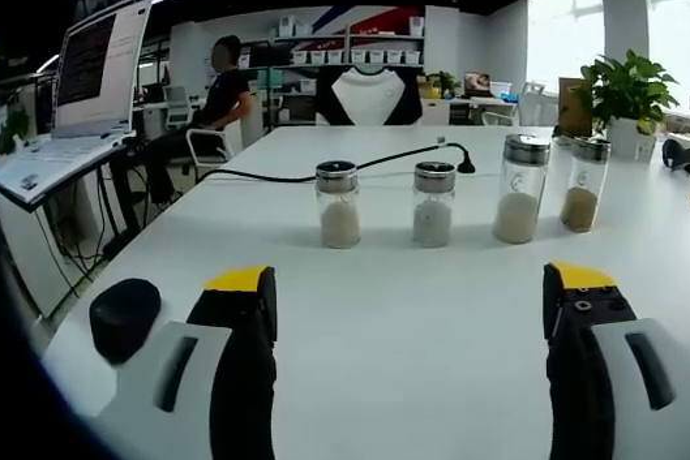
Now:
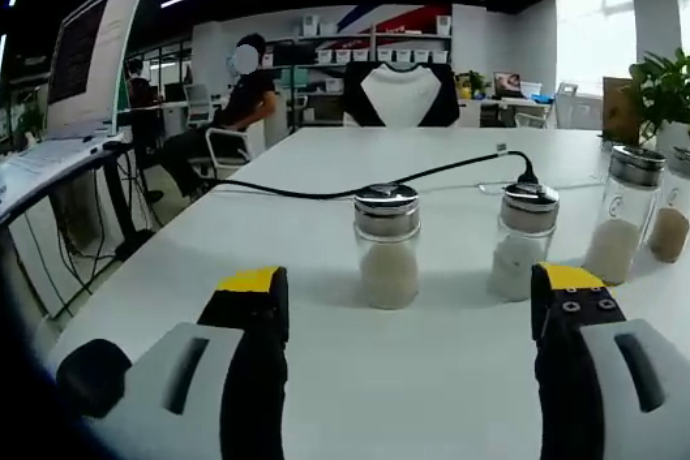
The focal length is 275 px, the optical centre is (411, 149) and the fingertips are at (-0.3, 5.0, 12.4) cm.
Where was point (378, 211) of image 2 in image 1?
[330, 175]
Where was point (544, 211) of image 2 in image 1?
[442, 177]
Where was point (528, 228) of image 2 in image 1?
[433, 191]
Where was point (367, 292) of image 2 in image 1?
[325, 237]
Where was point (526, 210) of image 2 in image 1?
[429, 177]
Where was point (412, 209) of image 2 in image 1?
[352, 174]
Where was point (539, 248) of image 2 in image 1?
[445, 206]
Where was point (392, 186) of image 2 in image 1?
[347, 163]
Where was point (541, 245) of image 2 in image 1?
[447, 204]
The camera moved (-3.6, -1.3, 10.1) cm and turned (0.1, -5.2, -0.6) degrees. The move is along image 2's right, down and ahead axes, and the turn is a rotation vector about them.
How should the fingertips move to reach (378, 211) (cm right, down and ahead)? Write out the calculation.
Match in image 1: (330, 175)
Lens distortion: small
Without the rotation = (330, 175) rotated by (-0.1, 5.2, 0.6) degrees = (356, 174)
Parallax in y = 174 − 211 = -37 px
Pixels from centre = 174 − 149 = 25 px
Depth = (focal length × move down − pixels from centre × move ahead) ÷ parallax = (275 × (-1.3) − 25 × 10.1) ÷ (-37) = (-357.5 − 252.5) ÷ (-37) = -610 ÷ (-37) = 16.5 cm
Right of the camera = (x − centre x) × depth ÷ focal length = (378 − 411) × 16.5 ÷ 275 = -2.0 cm
Down from the camera = (y − centre y) × depth ÷ focal length = (211 − 149) × 16.5 ÷ 275 = 3.7 cm
From the fingertips = (right, down, depth) − fingertips = (-2.0, 3.7, 16.5) − (-0.3, 5.0, 12.4) = (-1.7, -1.3, 4.1) cm
Between the fingers? no
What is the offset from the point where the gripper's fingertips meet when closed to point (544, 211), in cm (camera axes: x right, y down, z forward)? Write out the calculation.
Match in image 1: (442, 177)
Lens distortion: too large to triangulate
Depth ≈ 17.2 cm
Right of the camera ≈ 9.3 cm
Down from the camera ≈ 4.3 cm
From the fingertips = (right, down, depth) − fingertips = (9.3, 4.3, 17.2) − (-0.3, 5.0, 12.4) = (9.6, -0.7, 4.8) cm
Between the fingers? no
